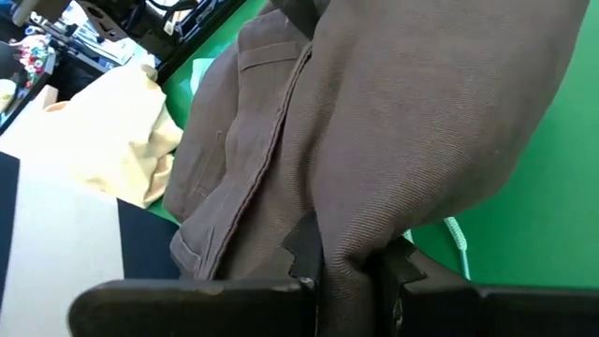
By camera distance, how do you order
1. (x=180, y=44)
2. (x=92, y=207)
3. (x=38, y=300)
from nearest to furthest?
(x=38, y=300), (x=92, y=207), (x=180, y=44)

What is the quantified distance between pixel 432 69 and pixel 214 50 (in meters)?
0.430

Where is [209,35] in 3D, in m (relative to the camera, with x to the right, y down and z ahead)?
(-0.144, -0.212, 0.467)

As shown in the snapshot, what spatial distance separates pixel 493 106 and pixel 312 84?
0.183ft

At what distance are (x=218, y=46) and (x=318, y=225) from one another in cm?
42.8

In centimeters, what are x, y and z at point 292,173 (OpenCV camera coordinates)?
(-0.3, 0.1, 10.8)

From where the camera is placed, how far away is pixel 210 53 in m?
0.447

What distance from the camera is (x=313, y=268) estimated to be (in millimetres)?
64

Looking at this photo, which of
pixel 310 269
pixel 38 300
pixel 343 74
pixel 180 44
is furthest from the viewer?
pixel 180 44

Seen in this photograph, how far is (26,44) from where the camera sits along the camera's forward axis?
5.774ft

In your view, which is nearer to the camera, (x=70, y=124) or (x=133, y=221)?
(x=133, y=221)

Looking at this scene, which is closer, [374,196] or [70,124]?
[374,196]

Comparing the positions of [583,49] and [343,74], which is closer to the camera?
[343,74]

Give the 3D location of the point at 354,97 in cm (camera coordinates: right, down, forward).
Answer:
(1.5, -2.2, 8.9)

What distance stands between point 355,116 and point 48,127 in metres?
0.465

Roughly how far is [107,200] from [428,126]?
245mm

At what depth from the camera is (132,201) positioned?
0.372 metres

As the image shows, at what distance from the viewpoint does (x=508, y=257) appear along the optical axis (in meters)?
0.167

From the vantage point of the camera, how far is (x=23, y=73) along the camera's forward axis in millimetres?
1702

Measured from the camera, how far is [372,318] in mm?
75

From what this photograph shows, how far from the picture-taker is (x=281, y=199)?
115 millimetres

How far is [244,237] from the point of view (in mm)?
130

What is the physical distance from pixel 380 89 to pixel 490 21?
0.031 meters
